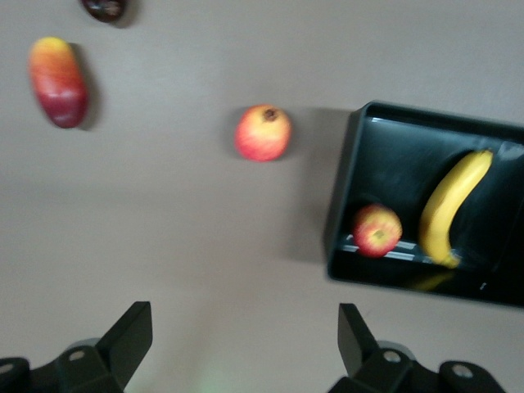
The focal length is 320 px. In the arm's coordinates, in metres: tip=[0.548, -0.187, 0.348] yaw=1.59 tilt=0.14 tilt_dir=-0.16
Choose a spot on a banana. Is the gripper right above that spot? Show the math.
Banana: pixel (452, 191)
Where the gripper would land: (263, 189)
Offset right in the image ≈ 0.278 m
Offset up in the image ≈ 0.000 m
Image right, in the arm's axes = (cos(yaw), sin(yaw)) = (cos(1.59), sin(1.59)) = (-0.019, 1.000)
Image up, in the arm's axes = (-sin(yaw), cos(yaw)) = (-1.000, -0.019)
Move = offset right × image right + offset up × image up = 0.278 × (-0.019, 1.000) + 0.000 × (-1.000, -0.019) = (-0.005, 0.278) m
New position = tip + move = (0.548, -0.187) + (-0.005, 0.278) = (0.543, 0.091) m
Distance to move = √((-0.005)² + 0.278²) = 0.278 m
Lined up (within 0.02 m)? 0.278 ≥ 0.02, so no
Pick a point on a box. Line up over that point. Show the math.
Box: pixel (399, 149)
Where the gripper would land: (263, 189)
Offset right in the image ≈ 0.210 m
Offset up in the image ≈ 0.060 m
Image right, in the arm's axes = (cos(yaw), sin(yaw)) = (cos(1.59), sin(1.59)) = (-0.019, 1.000)
Image up, in the arm's axes = (-sin(yaw), cos(yaw)) = (-1.000, -0.019)
Move = offset right × image right + offset up × image up = 0.210 × (-0.019, 1.000) + 0.060 × (-1.000, -0.019) = (-0.064, 0.209) m
New position = tip + move = (0.548, -0.187) + (-0.064, 0.209) = (0.484, 0.022) m
Distance to move = √((-0.064)² + 0.209²) = 0.219 m
Lined up before moving (within 0.02 m)? 0.219 ≥ 0.02, so no
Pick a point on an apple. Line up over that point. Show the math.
Apple: pixel (263, 134)
Where the gripper would land: (263, 189)
Offset right in the image ≈ 0.004 m
Offset up in the image ≈ 0.087 m
Image right, in the arm's axes = (cos(yaw), sin(yaw)) = (cos(1.59), sin(1.59)) = (-0.019, 1.000)
Image up, in the arm's axes = (-sin(yaw), cos(yaw)) = (-1.000, -0.019)
Move = offset right × image right + offset up × image up = 0.004 × (-0.019, 1.000) + 0.087 × (-1.000, -0.019) = (-0.087, 0.002) m
New position = tip + move = (0.548, -0.187) + (-0.087, 0.002) = (0.461, -0.185) m
Distance to move = √((-0.087)² + 0.002²) = 0.087 m
Lined up before moving (within 0.02 m)? 0.087 ≥ 0.02, so no
